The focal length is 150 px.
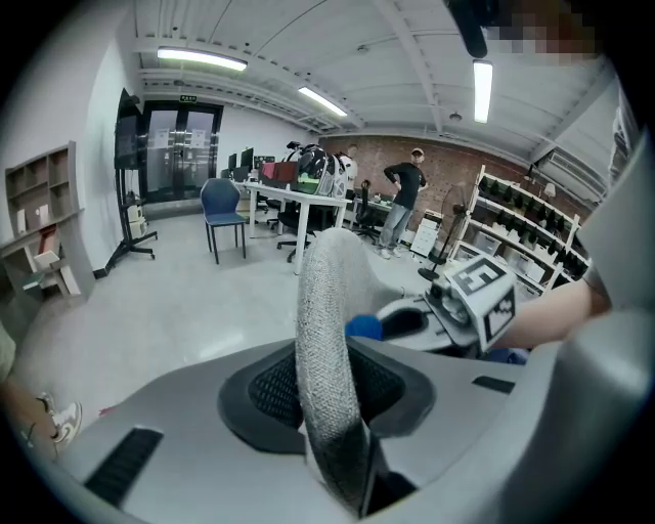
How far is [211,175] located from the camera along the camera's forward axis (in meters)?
2.97

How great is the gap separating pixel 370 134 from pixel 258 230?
3.70 metres

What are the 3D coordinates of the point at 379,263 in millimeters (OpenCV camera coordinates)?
(811, 11, 2178)

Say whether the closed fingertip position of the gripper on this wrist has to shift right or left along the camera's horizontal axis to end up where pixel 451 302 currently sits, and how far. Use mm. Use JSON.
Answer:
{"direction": "right", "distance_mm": 148}

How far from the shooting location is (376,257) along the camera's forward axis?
7.806 feet

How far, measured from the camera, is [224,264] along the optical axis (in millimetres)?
1430

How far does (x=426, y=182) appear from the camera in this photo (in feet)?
6.74

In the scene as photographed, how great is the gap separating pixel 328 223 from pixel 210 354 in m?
1.53

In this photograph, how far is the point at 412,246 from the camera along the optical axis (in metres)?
3.03

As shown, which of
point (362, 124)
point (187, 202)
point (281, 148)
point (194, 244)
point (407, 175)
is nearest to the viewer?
point (194, 244)

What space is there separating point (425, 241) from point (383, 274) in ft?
5.67

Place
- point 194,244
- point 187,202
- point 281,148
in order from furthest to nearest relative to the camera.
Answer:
point 281,148
point 187,202
point 194,244

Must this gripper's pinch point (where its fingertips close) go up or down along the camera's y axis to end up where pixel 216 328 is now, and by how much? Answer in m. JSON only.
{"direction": "down", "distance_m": 0.362}

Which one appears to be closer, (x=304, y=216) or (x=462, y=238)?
(x=304, y=216)

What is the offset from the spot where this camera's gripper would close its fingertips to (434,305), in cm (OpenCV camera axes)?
(13.3, 0.1, 5.9)

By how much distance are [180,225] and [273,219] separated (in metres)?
1.75

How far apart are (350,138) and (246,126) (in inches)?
111.44

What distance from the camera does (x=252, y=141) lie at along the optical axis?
125.82 inches

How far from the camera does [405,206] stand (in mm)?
2069

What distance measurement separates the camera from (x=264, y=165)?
57.50 inches

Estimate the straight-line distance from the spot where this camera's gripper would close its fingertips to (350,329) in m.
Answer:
0.05

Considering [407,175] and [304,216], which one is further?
[407,175]

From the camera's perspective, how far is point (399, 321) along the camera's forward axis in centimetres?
19.1

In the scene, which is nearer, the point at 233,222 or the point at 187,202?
the point at 233,222

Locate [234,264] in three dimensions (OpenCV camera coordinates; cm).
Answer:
(-91.7, 1.9, 147.8)

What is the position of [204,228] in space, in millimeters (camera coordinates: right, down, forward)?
(-1986, -569, 2179)

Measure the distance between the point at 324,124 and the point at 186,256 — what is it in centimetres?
484.9
